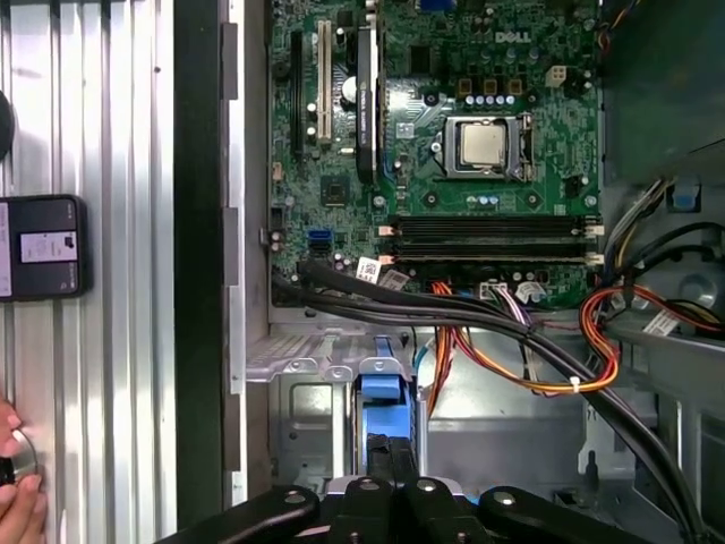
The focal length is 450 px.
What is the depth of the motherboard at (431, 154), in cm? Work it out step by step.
Real size ≈ 24.5 cm
Endpoints: (271, 154), (599, 154)
Size in the image = 599 − 271 = 328 px
Depth = focal length × real size / size in the image = 450 × 24.5 / 328 = 33.6 cm
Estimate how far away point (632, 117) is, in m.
0.30
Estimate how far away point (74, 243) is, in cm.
33.7
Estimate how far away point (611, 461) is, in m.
0.29
